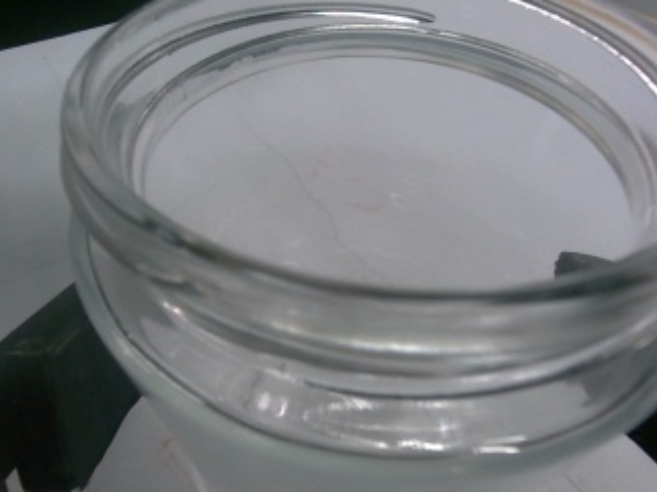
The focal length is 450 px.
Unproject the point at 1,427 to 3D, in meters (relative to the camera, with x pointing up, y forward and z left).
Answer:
(-0.025, 0.059, 0.045)

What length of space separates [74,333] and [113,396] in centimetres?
1.6

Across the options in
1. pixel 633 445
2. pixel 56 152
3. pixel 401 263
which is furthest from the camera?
pixel 56 152

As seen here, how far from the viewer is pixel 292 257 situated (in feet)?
0.659

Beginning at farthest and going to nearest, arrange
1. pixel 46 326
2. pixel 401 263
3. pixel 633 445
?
pixel 401 263, pixel 633 445, pixel 46 326

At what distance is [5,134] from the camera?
11.17 inches

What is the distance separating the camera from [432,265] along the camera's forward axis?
0.210 metres

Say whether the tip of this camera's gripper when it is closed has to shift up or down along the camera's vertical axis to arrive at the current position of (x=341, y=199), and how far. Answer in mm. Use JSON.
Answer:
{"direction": "up", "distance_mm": 31}

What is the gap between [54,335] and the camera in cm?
6.2

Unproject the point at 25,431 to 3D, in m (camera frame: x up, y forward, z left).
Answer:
(-0.026, 0.061, 0.043)

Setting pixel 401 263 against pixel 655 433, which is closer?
pixel 655 433

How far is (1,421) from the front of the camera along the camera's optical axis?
6.0cm

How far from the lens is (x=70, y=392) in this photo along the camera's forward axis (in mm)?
63

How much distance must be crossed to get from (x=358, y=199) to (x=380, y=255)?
0.103 feet

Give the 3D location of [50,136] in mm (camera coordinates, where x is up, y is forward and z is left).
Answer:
(72, 284, 182)

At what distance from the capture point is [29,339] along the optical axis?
6.1 centimetres

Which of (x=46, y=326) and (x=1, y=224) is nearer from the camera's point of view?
(x=46, y=326)

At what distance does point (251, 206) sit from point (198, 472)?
114 mm

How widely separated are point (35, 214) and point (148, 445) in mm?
153

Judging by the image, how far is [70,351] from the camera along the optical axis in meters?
0.063

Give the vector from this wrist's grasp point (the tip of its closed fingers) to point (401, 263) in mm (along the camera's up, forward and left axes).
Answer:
(0, 96, -28)

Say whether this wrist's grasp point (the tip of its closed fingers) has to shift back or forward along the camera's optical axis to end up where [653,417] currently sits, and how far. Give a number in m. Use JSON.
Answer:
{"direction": "back", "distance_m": 0.038}

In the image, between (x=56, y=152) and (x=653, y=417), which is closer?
(x=653, y=417)

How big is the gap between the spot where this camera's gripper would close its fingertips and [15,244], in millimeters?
205

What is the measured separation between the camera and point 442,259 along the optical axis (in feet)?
0.696

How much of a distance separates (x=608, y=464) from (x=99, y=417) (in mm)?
166

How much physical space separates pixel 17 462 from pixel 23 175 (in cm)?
25.4
